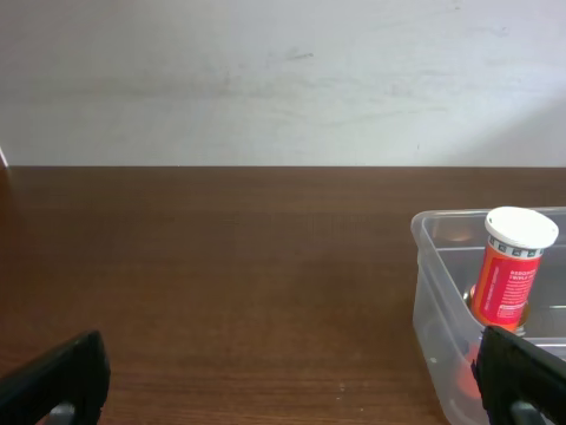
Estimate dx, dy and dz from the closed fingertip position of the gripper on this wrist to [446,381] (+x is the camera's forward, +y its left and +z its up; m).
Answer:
(0.166, -0.111, -0.084)

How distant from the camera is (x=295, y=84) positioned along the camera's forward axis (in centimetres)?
57.3

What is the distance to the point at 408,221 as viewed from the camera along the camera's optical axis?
47.2cm

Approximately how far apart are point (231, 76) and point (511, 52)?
398mm

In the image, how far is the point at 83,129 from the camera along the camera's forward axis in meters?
0.65

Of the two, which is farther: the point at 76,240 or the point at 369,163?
the point at 369,163

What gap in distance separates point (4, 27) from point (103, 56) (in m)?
0.15

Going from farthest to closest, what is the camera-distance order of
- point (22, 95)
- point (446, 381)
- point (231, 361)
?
1. point (22, 95)
2. point (231, 361)
3. point (446, 381)

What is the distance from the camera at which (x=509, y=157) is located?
0.59 m

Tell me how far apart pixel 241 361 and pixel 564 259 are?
274 millimetres

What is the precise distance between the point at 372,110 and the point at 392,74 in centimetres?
5.8

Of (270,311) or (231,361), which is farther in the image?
(270,311)

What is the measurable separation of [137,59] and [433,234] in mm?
506

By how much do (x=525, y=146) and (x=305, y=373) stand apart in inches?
20.18

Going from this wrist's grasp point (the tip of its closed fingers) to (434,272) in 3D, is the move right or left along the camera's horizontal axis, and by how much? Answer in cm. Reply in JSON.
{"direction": "right", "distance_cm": 9.4}

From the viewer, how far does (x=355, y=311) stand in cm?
34.6

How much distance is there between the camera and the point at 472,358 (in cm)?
19.8

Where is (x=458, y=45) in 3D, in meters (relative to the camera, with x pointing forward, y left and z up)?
(0.521, -0.244, 0.232)

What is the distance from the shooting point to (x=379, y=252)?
0.42 meters

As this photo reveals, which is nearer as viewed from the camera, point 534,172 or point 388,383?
point 388,383

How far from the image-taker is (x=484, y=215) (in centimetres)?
28.2

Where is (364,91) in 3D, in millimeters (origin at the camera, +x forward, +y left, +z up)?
(566, -122, 180)

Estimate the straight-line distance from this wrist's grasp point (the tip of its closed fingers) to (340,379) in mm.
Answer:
214

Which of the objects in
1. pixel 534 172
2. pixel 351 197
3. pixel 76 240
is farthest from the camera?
pixel 534 172

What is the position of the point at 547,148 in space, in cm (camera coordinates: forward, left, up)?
(57.6, -41.2, 10.0)

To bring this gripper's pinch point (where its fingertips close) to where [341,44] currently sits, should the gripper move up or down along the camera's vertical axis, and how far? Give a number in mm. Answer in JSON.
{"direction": "up", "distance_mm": 271}

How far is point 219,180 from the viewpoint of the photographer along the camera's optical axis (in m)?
0.60
